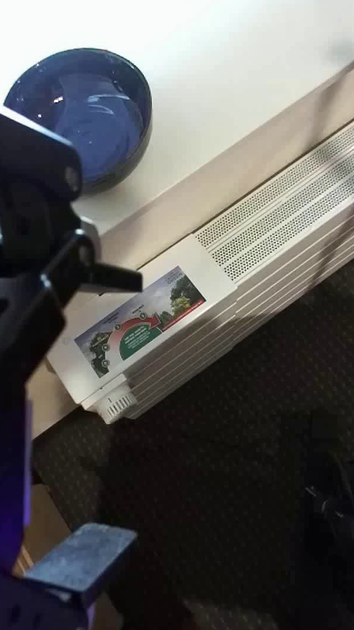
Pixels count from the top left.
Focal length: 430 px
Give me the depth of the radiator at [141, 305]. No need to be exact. 680 mm
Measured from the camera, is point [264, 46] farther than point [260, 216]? No
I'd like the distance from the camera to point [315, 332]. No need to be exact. 1296 mm
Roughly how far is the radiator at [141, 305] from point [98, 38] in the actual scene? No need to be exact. 371 mm
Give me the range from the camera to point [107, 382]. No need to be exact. 655 mm
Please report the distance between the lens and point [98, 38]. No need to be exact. 609 mm
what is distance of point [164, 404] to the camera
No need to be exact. 1260 mm
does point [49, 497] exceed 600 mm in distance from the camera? Yes
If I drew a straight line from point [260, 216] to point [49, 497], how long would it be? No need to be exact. 930 mm
